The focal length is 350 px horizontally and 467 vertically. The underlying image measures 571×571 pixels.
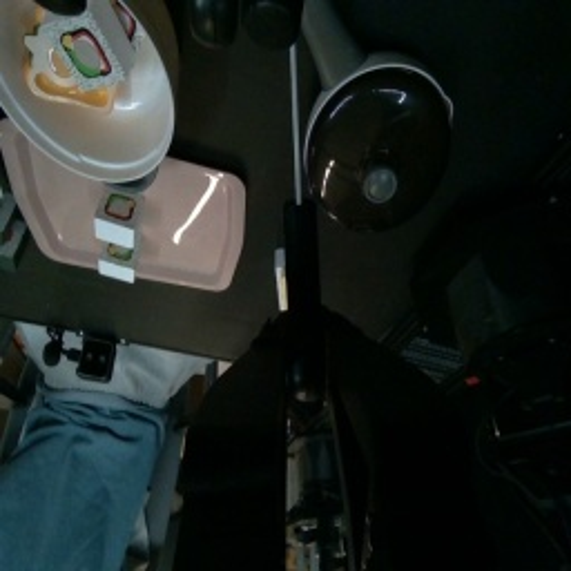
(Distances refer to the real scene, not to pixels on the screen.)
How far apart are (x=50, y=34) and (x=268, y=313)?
1.104 feet

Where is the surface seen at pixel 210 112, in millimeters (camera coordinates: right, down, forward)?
(-63, -110, 295)

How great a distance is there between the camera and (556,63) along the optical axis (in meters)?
0.264

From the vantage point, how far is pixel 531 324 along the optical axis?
361 millimetres

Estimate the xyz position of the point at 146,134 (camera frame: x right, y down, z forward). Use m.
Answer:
(-0.106, -0.087, 0.266)

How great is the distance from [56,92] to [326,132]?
19.8 centimetres

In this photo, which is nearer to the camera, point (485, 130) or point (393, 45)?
point (393, 45)

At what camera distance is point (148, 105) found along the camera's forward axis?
10.53 inches

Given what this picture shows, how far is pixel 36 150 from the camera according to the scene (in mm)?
316

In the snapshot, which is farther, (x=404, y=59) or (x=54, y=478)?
(x=54, y=478)

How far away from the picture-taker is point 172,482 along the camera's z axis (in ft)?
3.429

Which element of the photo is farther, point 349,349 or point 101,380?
point 101,380

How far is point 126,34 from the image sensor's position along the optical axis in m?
0.230

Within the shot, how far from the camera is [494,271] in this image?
0.358m

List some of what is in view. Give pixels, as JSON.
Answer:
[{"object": "paring knife", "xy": [297, 179]}]

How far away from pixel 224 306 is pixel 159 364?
44.6 cm

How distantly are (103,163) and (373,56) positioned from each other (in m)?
0.210

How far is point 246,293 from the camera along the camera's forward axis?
0.459 m
